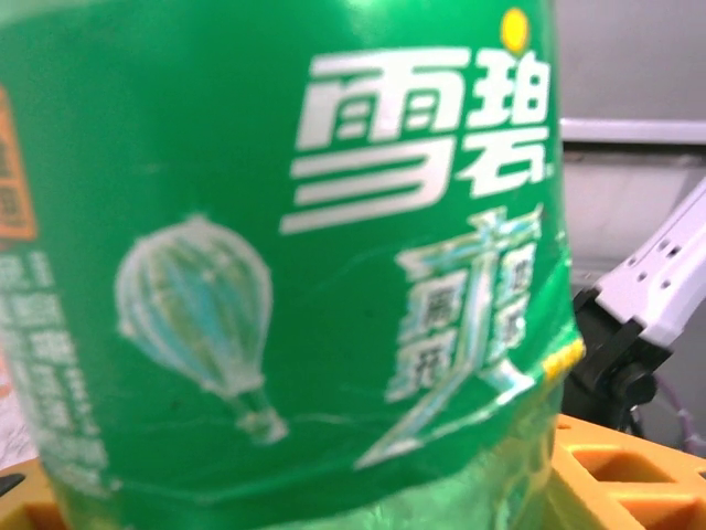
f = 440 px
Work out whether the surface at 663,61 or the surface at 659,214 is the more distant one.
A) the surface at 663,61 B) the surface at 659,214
B)
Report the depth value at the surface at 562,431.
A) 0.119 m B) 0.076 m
B)
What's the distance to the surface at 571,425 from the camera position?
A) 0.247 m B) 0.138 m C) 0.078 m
C)
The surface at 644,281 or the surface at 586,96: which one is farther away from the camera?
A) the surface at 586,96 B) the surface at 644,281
A)
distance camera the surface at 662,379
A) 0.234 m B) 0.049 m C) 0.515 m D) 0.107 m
C)
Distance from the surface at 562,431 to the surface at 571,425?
0.003 m
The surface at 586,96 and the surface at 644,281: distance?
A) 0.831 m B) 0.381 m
B)
